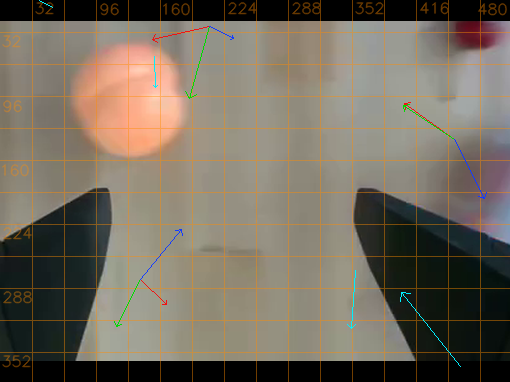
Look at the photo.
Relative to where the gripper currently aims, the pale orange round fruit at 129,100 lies 5.2 centimetres to the left and 0.2 centimetres up.
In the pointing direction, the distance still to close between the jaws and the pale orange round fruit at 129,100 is 10.3 centimetres.
